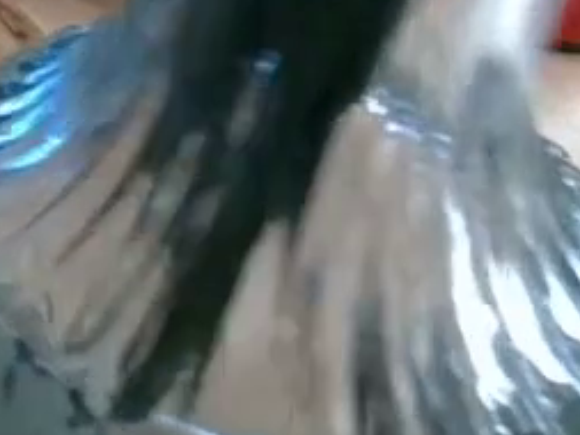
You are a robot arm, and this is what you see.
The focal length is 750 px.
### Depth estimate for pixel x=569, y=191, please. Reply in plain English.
From the lens, pixel x=569, y=191 is about 7.5 centimeters away.

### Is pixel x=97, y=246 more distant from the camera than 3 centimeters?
Yes

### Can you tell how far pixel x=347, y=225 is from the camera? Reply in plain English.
In camera coordinates, pixel x=347, y=225 has a depth of 6.3 centimeters.

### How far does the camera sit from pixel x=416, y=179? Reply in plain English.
The distance from the camera to pixel x=416, y=179 is 6.6 centimeters.

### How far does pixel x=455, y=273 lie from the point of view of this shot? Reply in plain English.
The range from the camera to pixel x=455, y=273 is 6.6 centimeters.

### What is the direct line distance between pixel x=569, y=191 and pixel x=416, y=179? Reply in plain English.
A string stretched from pixel x=569, y=191 to pixel x=416, y=179 would measure 1.7 centimeters.

